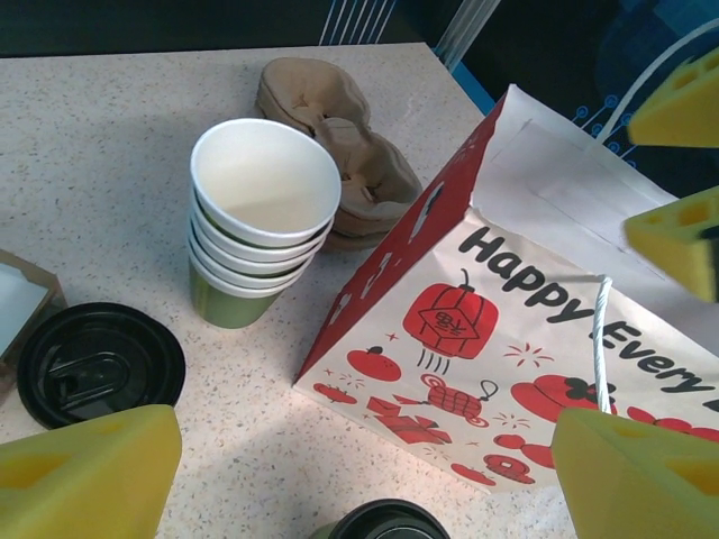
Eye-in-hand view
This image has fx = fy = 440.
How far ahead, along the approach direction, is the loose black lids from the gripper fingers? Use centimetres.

15.7

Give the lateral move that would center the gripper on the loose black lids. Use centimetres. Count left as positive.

17.6

